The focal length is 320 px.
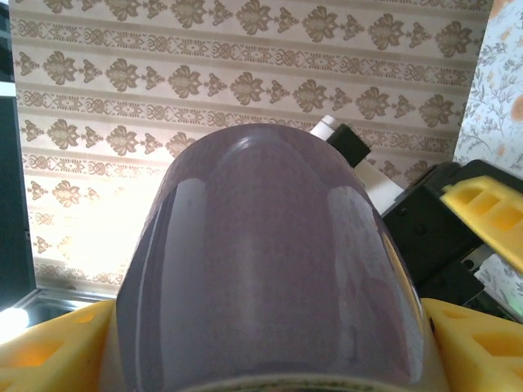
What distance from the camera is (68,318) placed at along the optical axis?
81 millimetres

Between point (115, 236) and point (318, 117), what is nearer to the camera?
point (318, 117)

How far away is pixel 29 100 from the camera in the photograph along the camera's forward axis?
2.326ft

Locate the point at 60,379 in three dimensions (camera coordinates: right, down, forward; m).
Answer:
(-0.044, 0.040, 0.068)

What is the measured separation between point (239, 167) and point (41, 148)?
0.827 meters

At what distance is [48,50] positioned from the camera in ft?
2.233

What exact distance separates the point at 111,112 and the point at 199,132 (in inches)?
7.90

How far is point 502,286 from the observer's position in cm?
45.7

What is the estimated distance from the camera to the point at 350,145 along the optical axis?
175 millimetres

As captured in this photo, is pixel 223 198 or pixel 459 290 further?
pixel 459 290

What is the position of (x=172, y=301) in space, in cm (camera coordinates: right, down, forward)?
(-2.0, 2.2, 6.8)

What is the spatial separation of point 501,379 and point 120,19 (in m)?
0.798

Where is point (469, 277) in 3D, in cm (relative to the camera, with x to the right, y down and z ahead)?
(11.7, 4.7, 17.9)

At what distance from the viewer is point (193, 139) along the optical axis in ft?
2.344

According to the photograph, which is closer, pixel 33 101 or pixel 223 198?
pixel 223 198

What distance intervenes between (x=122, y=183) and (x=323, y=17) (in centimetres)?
57.1

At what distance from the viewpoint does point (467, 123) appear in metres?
0.588

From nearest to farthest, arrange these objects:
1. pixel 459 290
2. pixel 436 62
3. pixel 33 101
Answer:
pixel 459 290 < pixel 436 62 < pixel 33 101

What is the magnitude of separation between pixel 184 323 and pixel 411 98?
72.9cm

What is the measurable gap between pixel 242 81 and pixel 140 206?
376mm

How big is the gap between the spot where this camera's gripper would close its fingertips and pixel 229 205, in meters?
0.036

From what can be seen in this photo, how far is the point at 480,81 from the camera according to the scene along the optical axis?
1.840ft

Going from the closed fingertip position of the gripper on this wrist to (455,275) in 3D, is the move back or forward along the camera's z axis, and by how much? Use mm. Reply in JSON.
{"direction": "forward", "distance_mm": 87}

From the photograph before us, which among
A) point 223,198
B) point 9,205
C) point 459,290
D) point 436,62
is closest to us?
point 223,198

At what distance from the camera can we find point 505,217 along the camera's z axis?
0.126m

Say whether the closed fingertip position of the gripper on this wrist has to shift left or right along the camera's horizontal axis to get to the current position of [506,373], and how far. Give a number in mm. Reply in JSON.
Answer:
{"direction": "right", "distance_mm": 46}

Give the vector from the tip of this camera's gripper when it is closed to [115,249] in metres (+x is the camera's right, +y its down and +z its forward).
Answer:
(-0.373, 0.098, 0.698)
